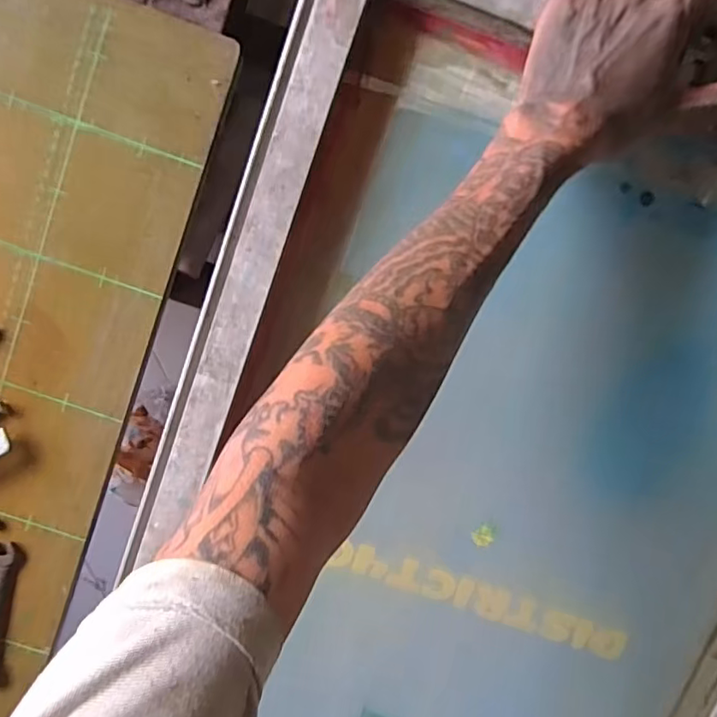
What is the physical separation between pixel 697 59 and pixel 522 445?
27.1 cm

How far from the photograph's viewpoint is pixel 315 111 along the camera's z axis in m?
0.385

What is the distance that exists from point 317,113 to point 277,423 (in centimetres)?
24.1

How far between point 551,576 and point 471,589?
0.064 meters

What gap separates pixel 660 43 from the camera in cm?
36.0

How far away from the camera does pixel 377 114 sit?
41.4 cm

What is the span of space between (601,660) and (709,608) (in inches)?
3.65

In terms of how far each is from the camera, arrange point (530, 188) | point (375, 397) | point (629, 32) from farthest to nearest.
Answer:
point (629, 32)
point (530, 188)
point (375, 397)

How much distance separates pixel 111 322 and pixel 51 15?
0.725 feet

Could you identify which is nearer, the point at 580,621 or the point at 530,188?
the point at 530,188

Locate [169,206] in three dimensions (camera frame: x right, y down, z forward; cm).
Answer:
(-14.5, -11.2, 42.3)

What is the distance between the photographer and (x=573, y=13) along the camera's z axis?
0.377 metres

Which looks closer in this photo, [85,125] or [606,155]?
[606,155]

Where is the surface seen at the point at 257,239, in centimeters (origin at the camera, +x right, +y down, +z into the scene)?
(-7.1, -7.8, 38.5)

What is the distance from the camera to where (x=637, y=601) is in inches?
17.47

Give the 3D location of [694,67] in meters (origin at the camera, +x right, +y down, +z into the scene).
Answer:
(0.209, -0.180, 0.409)

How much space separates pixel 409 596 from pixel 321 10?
41.8cm

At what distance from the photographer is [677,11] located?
363mm

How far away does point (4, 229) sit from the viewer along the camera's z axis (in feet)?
1.333

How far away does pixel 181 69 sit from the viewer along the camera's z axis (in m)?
0.424

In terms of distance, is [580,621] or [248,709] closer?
[248,709]

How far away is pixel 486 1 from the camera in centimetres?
39.3

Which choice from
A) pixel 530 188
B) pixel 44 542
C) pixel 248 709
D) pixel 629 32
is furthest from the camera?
pixel 44 542
